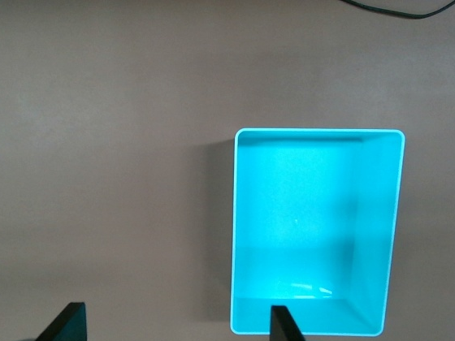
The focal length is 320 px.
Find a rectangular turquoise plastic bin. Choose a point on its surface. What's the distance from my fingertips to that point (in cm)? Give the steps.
Where the fingertips would meet: pixel (181, 310), depth ≈ 16.4 cm
Rectangular turquoise plastic bin: pixel (316, 190), depth ≈ 55.2 cm
Forward = object depth − fingertip depth = 55.2 − 16.4 = 38.8 cm
Right of the fingertips ≈ 21.2 cm
Down from the fingertips ≈ -7.0 cm
Straight-line distance = √(forward² + right² + down²) = √(38.8² + 21.2² + (-7.0)²) = 44.8 cm
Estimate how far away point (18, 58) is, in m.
0.531
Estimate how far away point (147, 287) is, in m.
0.593
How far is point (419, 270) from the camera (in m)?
0.574
